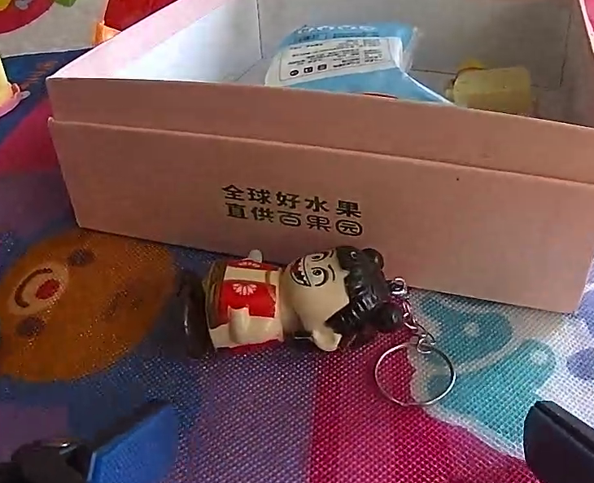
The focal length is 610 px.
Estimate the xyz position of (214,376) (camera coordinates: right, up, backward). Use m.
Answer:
(-0.026, -0.041, -0.183)

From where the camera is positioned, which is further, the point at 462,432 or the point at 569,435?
the point at 462,432

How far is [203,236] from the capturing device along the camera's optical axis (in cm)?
22.5

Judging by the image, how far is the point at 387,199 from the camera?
187mm

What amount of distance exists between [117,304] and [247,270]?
2.43 inches

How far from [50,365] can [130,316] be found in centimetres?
3.4

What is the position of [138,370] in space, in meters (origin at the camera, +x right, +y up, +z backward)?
(-0.051, -0.041, -0.187)

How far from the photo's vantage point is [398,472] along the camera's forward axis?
152 mm

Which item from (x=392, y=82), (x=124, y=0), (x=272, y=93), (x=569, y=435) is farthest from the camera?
(x=124, y=0)

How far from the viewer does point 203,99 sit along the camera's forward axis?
0.191 metres

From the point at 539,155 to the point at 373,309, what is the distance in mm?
65

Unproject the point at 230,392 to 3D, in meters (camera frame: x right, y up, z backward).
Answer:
(-0.020, -0.045, -0.178)

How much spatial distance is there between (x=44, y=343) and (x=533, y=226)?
16.8 cm

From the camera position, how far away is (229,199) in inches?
8.24

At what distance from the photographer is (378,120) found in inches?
6.88

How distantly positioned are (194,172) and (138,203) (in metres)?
0.033

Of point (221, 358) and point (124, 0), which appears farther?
point (124, 0)

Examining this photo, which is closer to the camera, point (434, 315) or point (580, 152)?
point (580, 152)

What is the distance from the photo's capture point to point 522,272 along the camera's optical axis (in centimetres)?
18.6

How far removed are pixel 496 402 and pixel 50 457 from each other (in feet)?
0.417

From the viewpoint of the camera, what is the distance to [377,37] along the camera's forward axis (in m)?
0.279

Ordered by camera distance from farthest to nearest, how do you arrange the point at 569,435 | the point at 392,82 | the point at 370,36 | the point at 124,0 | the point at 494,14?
the point at 124,0 > the point at 494,14 > the point at 370,36 > the point at 392,82 > the point at 569,435

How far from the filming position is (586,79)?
212mm
